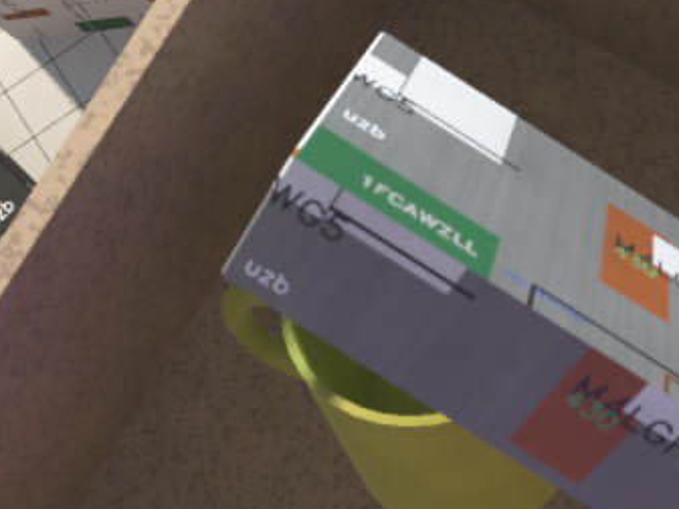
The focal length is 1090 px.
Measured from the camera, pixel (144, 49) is 28 centimetres away.
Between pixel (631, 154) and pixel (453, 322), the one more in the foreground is pixel (453, 322).
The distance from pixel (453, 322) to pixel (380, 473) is 13 centimetres.
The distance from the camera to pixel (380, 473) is 36 centimetres.
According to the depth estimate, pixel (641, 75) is 49 centimetres from the camera.
